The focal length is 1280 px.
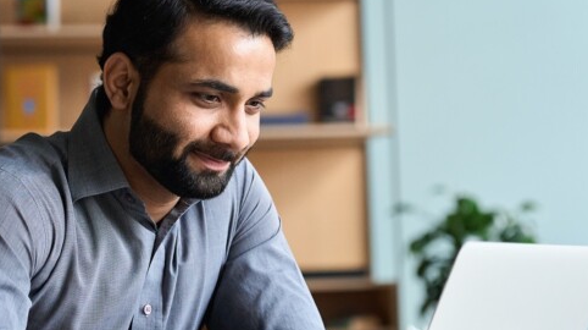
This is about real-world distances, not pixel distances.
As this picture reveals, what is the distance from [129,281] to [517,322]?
1.81 ft

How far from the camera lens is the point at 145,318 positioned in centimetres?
176

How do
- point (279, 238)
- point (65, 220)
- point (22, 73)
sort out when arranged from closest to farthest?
point (65, 220), point (279, 238), point (22, 73)

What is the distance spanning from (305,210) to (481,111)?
0.95 meters

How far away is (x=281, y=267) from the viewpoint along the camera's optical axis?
194 cm

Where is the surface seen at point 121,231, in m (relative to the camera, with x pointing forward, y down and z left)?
(1.72, 0.09, 0.23)

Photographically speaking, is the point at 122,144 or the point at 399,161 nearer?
the point at 122,144

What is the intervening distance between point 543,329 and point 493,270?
168 millimetres

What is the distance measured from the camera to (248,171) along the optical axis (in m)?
2.00

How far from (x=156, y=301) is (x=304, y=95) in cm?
353

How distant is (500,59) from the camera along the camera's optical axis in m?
5.65

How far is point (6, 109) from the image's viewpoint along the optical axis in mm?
4966

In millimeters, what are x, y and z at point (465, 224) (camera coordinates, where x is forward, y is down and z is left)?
(4476, 206, -596)

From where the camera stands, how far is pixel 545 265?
141cm

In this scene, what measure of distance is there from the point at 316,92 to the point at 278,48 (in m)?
3.49

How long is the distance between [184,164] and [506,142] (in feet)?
13.4

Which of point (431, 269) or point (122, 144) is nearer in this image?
point (122, 144)

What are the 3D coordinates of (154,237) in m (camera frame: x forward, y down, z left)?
(1.77, 0.10, 0.19)

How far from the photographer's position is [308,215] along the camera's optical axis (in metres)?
5.26

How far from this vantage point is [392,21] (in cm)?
559

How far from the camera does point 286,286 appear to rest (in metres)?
1.89

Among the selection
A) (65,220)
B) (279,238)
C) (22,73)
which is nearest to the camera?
(65,220)

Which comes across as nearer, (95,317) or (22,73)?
(95,317)
